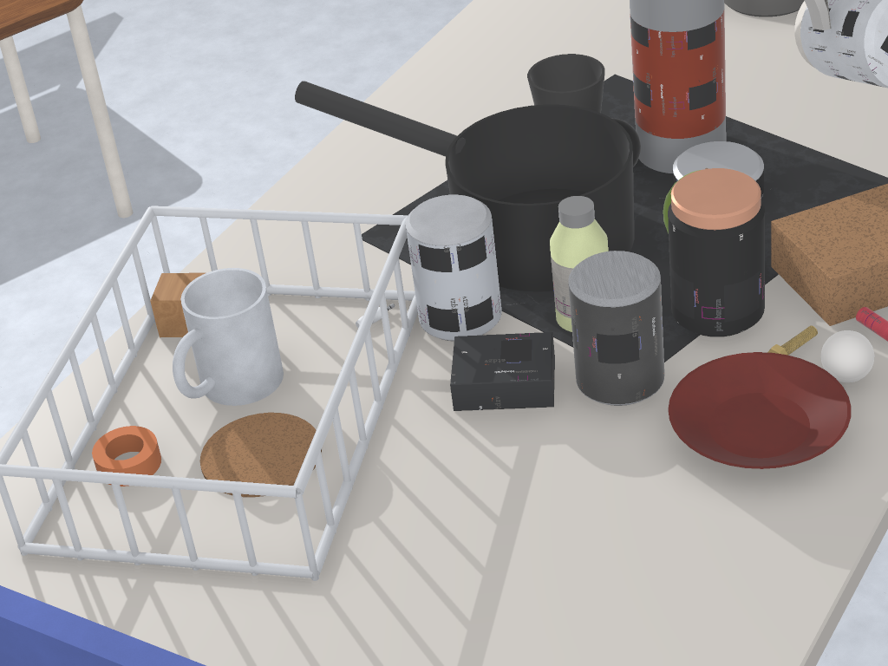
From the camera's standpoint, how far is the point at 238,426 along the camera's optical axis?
1.536 metres

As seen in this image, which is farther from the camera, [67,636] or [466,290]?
[466,290]

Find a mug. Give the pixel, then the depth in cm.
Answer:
(230, 342), 152.3 cm

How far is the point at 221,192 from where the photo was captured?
135.17 inches

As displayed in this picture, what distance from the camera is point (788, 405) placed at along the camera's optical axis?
58.40 inches

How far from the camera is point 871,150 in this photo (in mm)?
1774

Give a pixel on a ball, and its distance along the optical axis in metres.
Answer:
[847, 355], 1.476 metres

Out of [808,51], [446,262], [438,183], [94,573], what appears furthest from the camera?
[438,183]

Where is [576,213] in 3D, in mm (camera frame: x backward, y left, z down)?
(-1531, -111, -100)

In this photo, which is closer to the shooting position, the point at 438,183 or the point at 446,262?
the point at 446,262

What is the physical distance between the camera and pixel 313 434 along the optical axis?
151.8 centimetres

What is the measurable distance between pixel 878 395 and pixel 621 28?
0.678 metres

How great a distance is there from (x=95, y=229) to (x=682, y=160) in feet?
6.115

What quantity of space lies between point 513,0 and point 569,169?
41.5 cm

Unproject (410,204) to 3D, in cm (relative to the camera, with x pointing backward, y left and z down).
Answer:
(-178.2, 3.3, -12.6)

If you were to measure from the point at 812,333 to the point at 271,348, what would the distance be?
18.05 inches

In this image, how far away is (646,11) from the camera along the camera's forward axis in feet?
5.518

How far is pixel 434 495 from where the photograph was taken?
144.9 cm

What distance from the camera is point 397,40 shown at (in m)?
3.833
